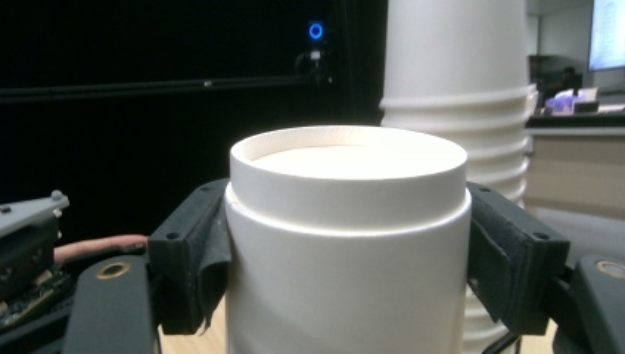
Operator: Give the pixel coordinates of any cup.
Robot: (x=350, y=244)
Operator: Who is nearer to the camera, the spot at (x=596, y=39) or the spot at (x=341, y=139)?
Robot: The spot at (x=341, y=139)
